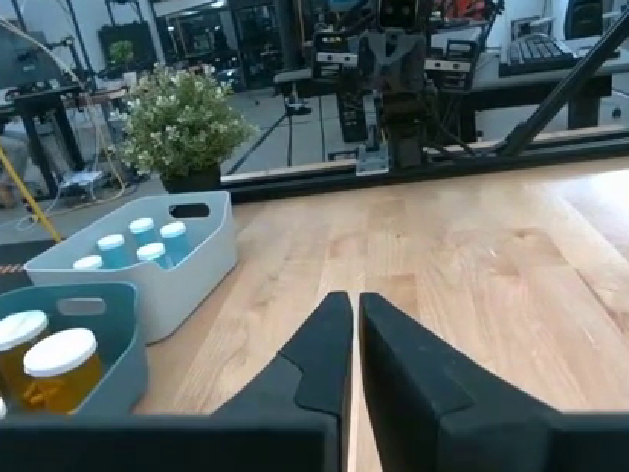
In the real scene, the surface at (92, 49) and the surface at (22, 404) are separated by 516 cm, point to point.
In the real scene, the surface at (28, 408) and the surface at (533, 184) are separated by 61 cm, point to point.
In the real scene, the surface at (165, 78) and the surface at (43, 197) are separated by 399 cm, point to point.
